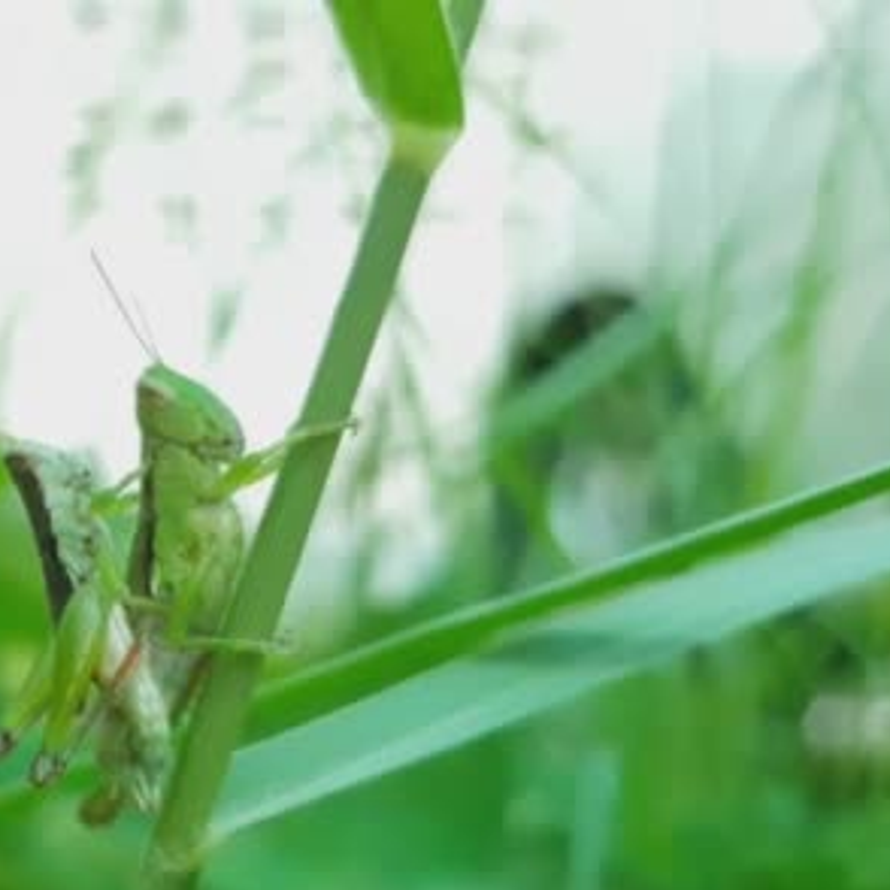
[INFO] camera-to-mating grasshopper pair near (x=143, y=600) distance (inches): 7.6
